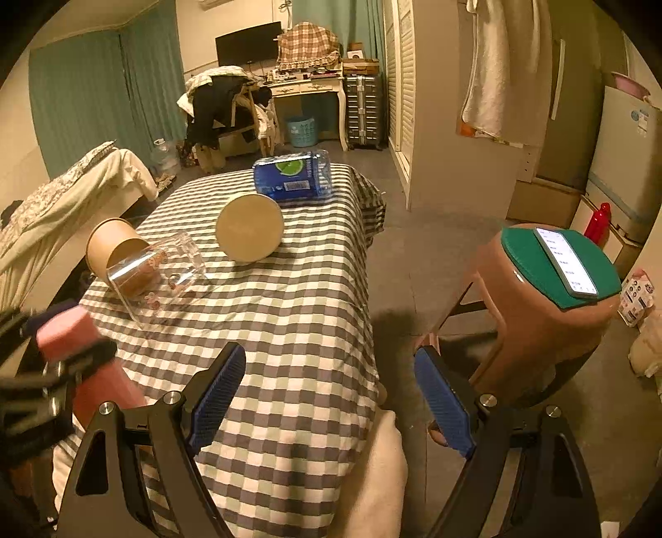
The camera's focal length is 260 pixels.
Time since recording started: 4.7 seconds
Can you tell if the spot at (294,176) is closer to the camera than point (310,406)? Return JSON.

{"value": false}

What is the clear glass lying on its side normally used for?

It is normally used for drinking.

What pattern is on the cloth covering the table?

The cloth has a black and white checkered pattern.

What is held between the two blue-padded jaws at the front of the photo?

Nothing

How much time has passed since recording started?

4.7 seconds

